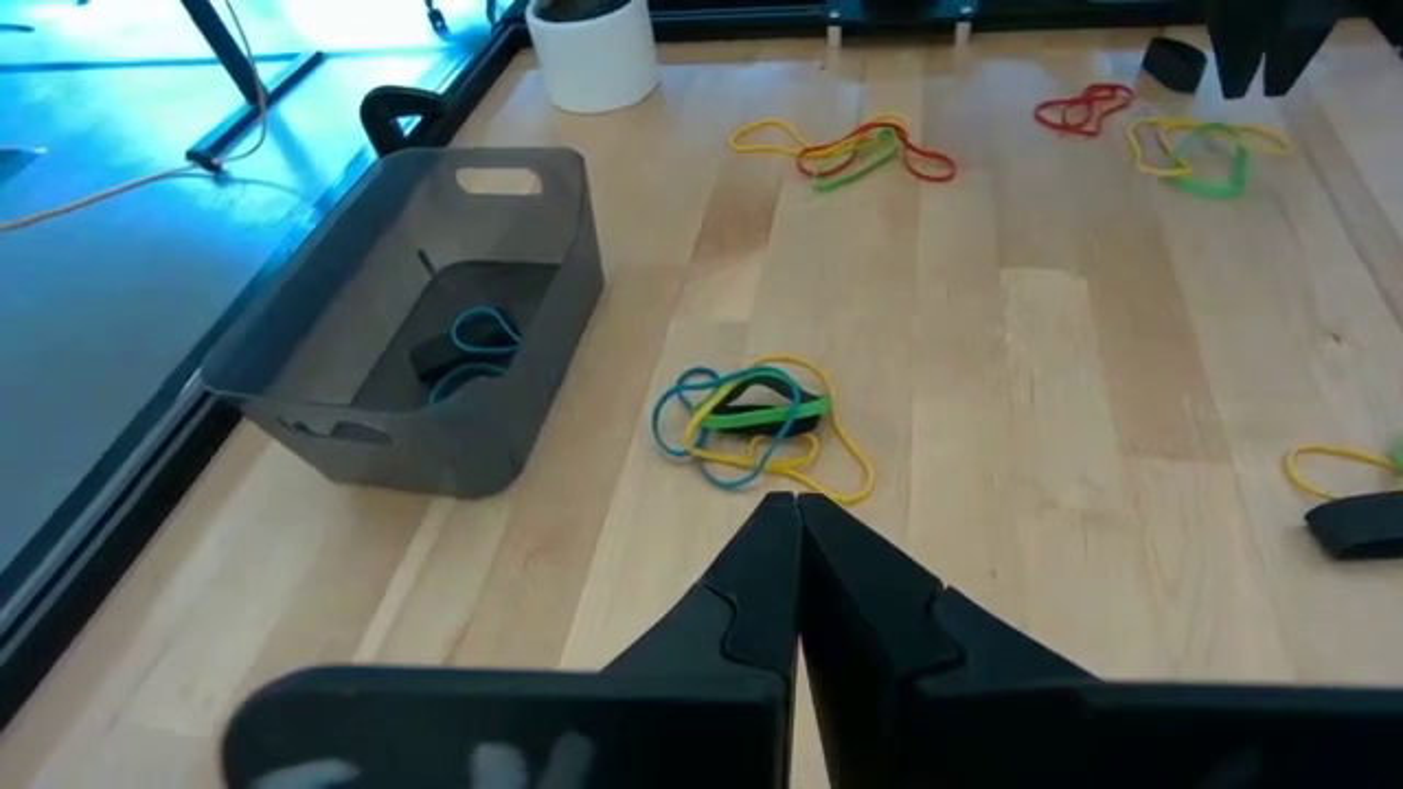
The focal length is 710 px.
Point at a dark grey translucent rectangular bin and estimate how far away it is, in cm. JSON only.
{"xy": [426, 248], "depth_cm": 46.6}
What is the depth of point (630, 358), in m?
0.410
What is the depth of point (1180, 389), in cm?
35.1
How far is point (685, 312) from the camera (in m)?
0.429
